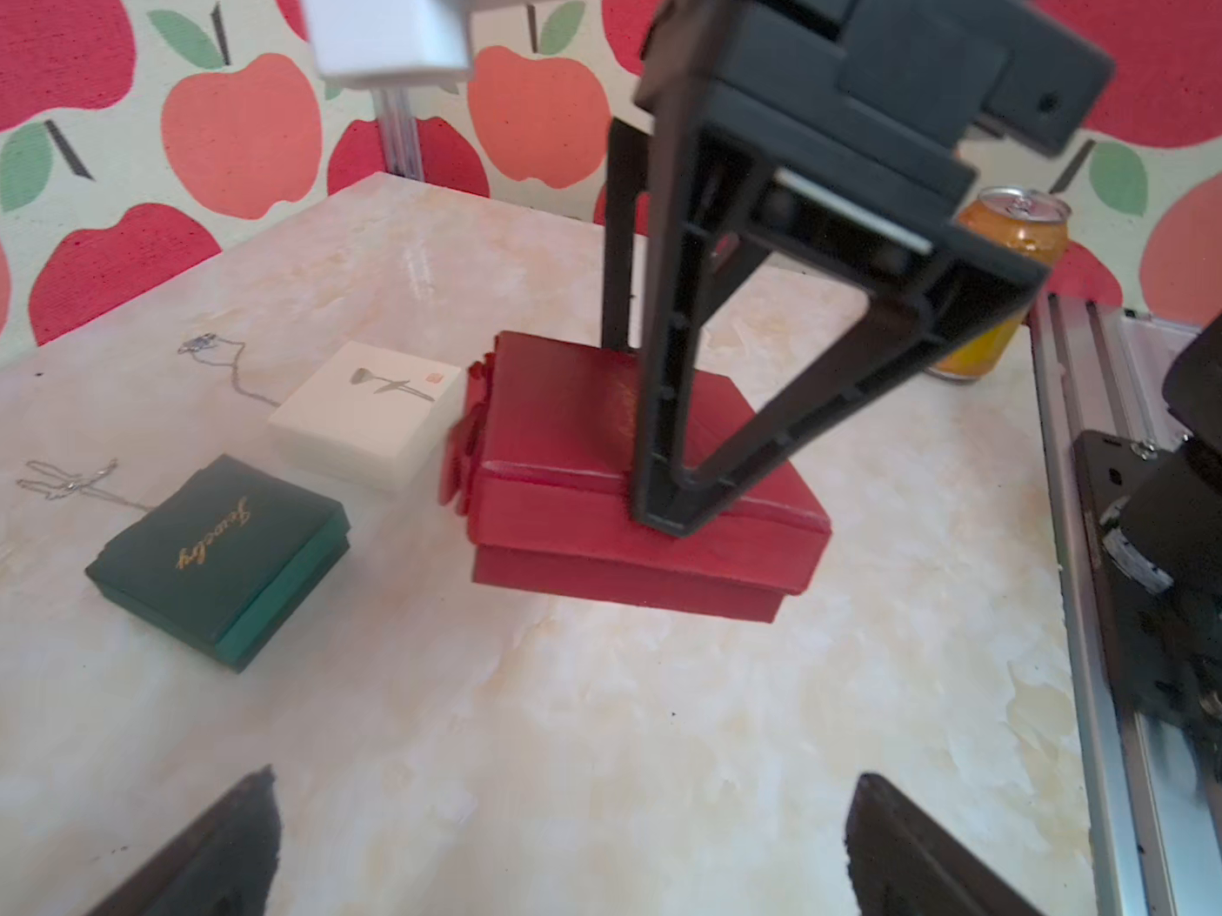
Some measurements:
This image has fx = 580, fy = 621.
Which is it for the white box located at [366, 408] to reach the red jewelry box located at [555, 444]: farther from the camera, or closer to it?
closer
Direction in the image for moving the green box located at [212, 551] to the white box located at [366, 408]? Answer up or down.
up
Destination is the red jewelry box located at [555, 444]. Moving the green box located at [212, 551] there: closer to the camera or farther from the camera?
closer
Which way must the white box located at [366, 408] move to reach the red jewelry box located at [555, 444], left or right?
right
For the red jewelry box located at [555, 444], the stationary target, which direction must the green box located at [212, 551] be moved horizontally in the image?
right
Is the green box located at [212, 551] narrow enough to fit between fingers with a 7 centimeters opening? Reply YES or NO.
NO
